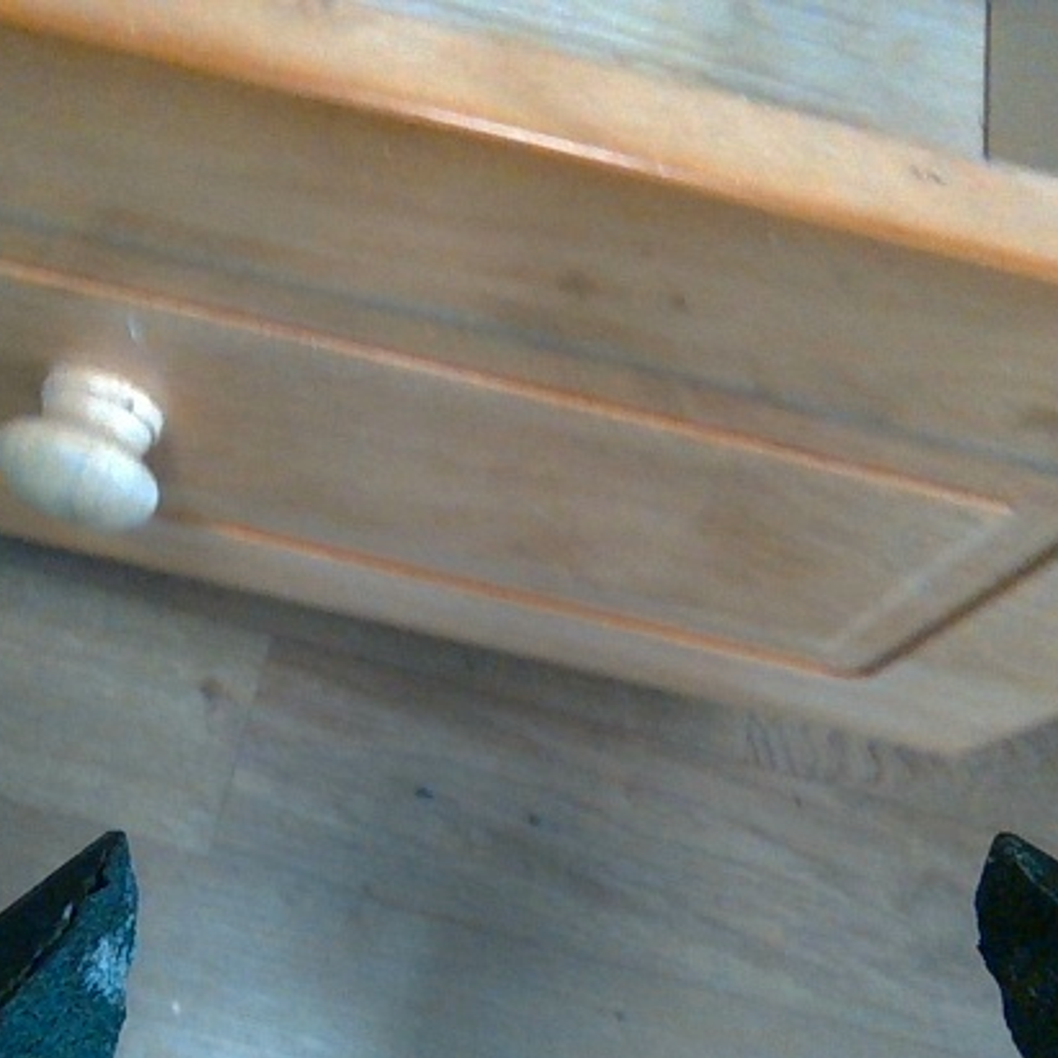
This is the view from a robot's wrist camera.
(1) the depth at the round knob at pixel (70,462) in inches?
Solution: 6.1 inches
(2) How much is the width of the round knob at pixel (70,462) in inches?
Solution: 0.8 inches
